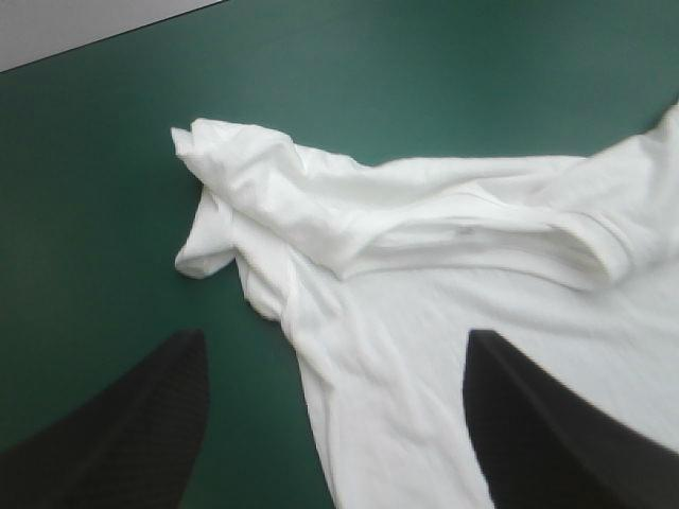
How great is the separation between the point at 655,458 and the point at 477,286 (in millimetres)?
298

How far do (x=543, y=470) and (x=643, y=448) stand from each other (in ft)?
0.048

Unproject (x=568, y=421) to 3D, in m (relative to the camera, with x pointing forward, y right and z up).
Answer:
(0.080, 0.035, -0.029)

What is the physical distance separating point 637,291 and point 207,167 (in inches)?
11.91

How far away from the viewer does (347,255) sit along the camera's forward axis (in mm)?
347

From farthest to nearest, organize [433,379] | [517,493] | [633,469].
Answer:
[433,379] → [517,493] → [633,469]

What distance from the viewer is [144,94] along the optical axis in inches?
16.29

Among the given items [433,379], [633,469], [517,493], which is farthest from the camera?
[433,379]

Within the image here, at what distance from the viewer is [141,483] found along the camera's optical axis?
0.084 metres

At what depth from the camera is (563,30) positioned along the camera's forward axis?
43.0 centimetres

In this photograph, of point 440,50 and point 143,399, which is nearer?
point 143,399

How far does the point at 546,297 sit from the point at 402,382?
0.377 ft

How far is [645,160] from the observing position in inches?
15.18

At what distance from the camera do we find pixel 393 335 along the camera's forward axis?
352mm

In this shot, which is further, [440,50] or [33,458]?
[440,50]

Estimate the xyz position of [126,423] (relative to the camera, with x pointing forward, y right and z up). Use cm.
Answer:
(7.9, -3.1, -2.9)

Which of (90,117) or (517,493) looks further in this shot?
(90,117)

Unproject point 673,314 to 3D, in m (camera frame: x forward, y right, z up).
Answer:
(0.355, 0.226, -0.058)

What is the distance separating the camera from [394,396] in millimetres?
342

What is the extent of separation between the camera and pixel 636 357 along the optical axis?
13.54 inches

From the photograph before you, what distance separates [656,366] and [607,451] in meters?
0.327

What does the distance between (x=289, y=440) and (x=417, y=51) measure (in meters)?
0.308

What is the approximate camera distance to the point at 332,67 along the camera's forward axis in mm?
420
